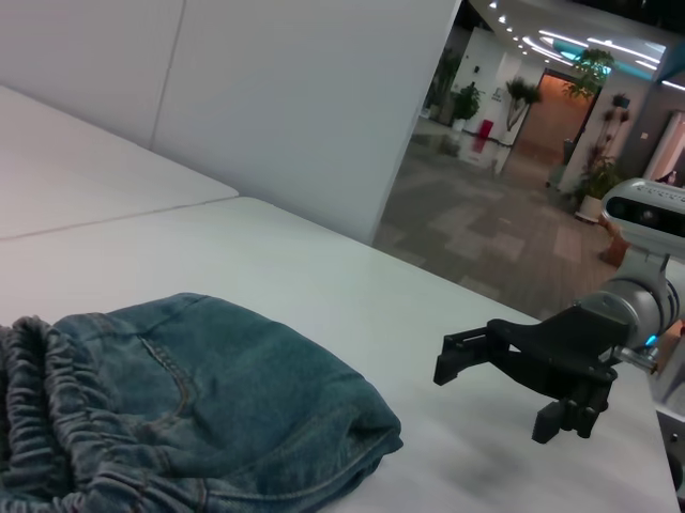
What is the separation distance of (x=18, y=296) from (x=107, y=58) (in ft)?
2.109

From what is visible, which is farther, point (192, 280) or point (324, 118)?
point (324, 118)

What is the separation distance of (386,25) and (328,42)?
0.278 feet

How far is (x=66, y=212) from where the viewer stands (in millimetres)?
669

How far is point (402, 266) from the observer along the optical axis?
0.863 m

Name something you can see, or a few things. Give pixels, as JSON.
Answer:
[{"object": "shorts", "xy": [204, 406]}]

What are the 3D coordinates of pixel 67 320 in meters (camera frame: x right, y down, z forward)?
(-0.176, 0.040, 0.434)

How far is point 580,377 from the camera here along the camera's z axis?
408 mm

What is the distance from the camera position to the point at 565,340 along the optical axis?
1.441ft

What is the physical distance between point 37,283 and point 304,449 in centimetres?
26.8

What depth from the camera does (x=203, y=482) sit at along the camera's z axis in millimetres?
313

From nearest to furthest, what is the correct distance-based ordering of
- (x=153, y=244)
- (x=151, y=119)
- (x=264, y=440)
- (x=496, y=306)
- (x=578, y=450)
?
(x=264, y=440) < (x=578, y=450) < (x=153, y=244) < (x=496, y=306) < (x=151, y=119)

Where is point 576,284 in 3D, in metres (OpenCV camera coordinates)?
(1.343, 0.140, 3.658)

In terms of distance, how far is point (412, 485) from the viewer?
419mm

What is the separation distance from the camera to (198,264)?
650 millimetres

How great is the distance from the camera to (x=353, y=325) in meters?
0.629

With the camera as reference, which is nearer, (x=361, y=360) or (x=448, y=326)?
(x=361, y=360)

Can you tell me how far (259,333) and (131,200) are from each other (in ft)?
1.204
